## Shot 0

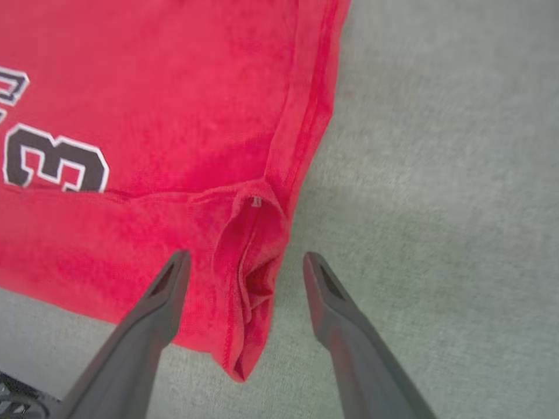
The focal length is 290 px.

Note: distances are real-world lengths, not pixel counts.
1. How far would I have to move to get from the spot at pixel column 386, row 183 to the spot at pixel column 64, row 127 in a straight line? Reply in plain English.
19.9 cm
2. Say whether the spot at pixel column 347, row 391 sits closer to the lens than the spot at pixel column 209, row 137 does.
yes
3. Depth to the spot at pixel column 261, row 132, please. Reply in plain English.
It's about 16.3 cm away.
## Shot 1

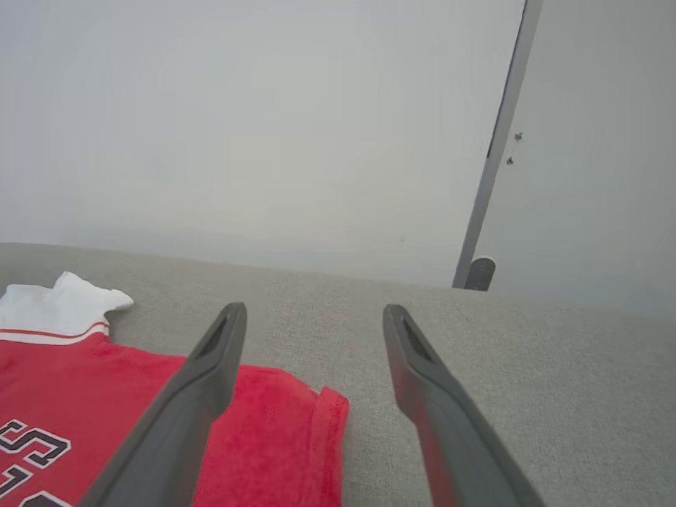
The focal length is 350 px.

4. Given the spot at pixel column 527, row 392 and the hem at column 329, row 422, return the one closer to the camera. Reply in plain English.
The hem at column 329, row 422 sits closer.
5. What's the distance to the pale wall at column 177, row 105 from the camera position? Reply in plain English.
Estimated at 55.1 cm.
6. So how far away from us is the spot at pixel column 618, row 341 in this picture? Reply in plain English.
About 35.2 cm from the camera.
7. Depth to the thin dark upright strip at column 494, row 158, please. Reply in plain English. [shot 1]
Roughly 55.3 cm from the viewpoint.
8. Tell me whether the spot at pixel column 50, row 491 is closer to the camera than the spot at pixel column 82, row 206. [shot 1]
yes
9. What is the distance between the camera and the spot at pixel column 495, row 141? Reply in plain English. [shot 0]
Roughly 16.0 cm from the viewpoint.
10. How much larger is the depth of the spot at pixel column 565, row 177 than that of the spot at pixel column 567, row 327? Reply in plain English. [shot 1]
It's 22.0 cm deeper.
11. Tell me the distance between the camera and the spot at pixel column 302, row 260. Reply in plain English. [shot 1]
Looks like 66.8 cm.
